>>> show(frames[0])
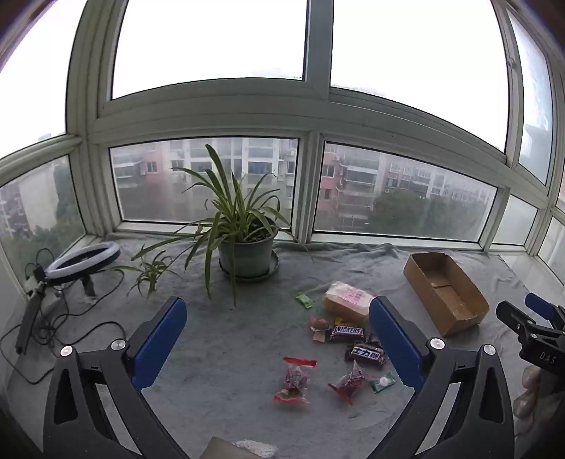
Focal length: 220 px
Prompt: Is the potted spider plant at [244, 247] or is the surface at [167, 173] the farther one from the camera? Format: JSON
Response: {"result": "surface at [167, 173]"}

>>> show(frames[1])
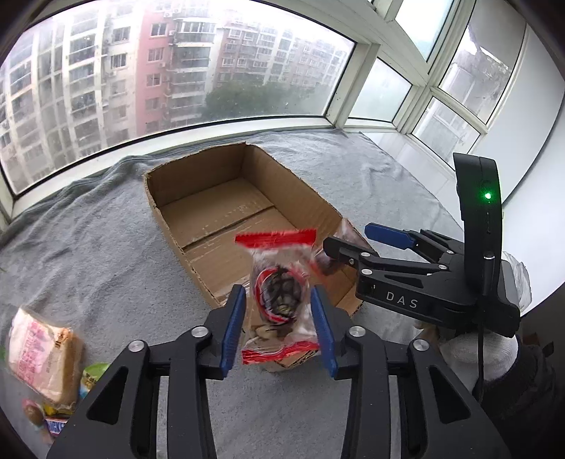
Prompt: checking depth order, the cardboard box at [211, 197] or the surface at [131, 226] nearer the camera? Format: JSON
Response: {"result": "surface at [131, 226]"}

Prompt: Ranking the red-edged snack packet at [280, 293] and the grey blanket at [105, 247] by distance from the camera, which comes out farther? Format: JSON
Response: {"result": "grey blanket"}

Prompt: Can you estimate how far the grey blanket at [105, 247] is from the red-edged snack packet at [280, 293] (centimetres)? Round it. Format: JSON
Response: {"result_cm": 23}

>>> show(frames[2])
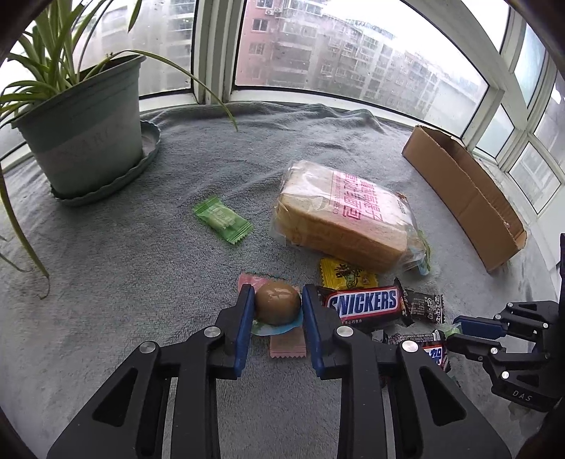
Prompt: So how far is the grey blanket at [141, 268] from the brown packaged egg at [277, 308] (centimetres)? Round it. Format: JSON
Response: {"result_cm": 10}

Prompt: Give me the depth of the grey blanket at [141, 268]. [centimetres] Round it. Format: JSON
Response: {"result_cm": 13}

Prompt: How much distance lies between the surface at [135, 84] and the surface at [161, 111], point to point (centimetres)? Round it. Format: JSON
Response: {"result_cm": 13}

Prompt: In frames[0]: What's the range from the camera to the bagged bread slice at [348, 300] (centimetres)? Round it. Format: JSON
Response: {"result_cm": 40}

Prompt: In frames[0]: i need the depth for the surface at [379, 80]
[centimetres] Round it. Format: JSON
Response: {"result_cm": 44}

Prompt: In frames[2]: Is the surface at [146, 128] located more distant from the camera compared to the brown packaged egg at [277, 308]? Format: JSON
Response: {"result": true}

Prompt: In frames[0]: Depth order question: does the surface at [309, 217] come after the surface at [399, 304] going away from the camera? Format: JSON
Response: {"result": true}

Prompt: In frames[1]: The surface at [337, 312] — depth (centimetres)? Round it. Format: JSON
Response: {"result_cm": 9}

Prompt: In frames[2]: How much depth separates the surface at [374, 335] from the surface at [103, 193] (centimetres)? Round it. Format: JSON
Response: {"result_cm": 2}

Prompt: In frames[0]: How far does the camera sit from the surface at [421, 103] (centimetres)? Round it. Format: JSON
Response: {"result_cm": 46}

